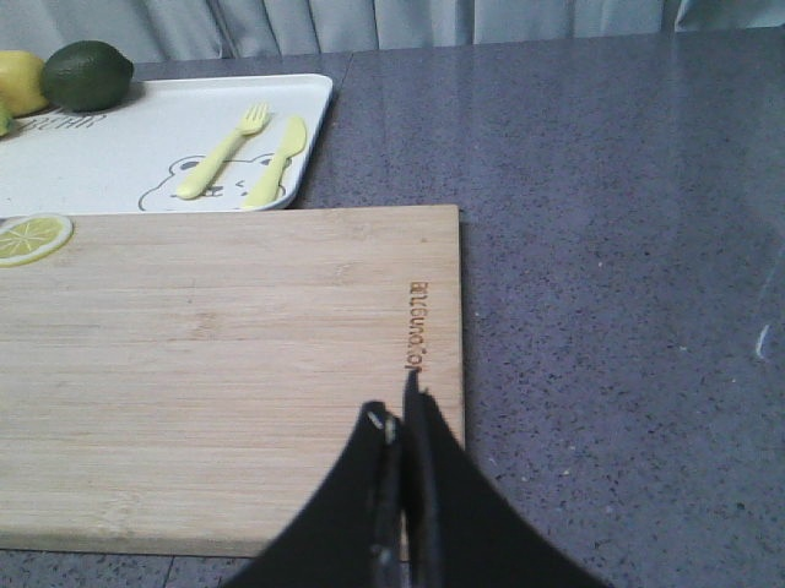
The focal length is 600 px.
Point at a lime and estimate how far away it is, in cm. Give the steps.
Location: (86, 76)
Opposite edges: (87, 41), (87, 110)
Size in the image = 110 - 41 = 69 px
True size: about 6.6 cm
Distance = focal length * true size / size in the image = 600 * 6.6 / 69 = 57.4 cm
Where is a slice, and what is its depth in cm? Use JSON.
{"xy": [28, 238], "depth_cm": 41.4}
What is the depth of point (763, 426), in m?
0.28
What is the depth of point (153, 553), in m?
0.25
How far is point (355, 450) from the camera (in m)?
0.09
